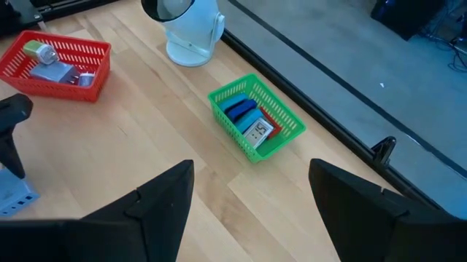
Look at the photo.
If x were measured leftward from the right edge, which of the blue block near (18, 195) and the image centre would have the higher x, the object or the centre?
The object.
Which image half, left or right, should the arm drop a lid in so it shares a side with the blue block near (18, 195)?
Left.
